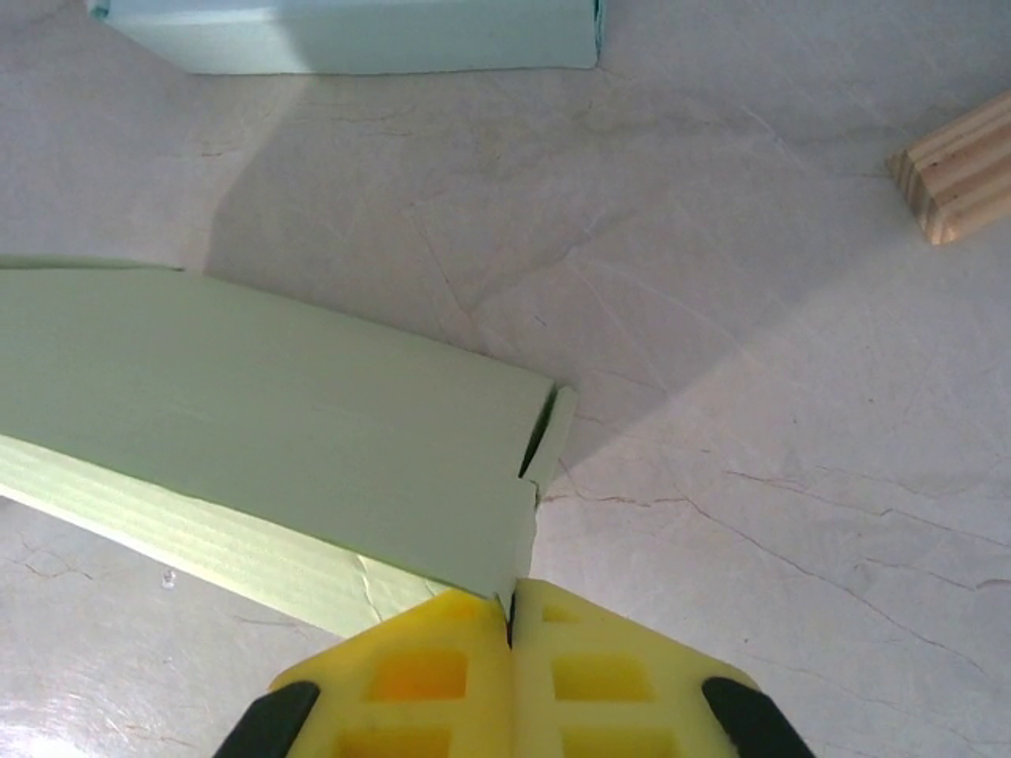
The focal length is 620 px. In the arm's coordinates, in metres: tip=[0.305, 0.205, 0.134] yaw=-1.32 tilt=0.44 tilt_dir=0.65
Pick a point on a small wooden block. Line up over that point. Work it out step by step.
Small wooden block: pixel (958, 180)
Where the gripper would land: (569, 464)
Error right in the picture ≈ 0.107 m
Error up in the picture ≈ 0.084 m
Picture right, in the arm's axes = (cos(yaw), sin(yaw)) = (cos(-1.32), sin(-1.32)) = (0.248, -0.969)
Picture up, in the arm's axes = (-sin(yaw), cos(yaw)) = (0.969, 0.248)
Move = error right × picture right + error up × picture up = 0.107 × (0.248, -0.969) + 0.084 × (0.969, 0.248) = (0.108, -0.083) m
Target = tip + move = (0.305, 0.205) + (0.108, -0.083) = (0.413, 0.122) m
Distance to move = √(0.108² + (-0.083)²) = 0.136 m
Already lined up (within 0.02 m)? 0.136 ≥ 0.02, so no
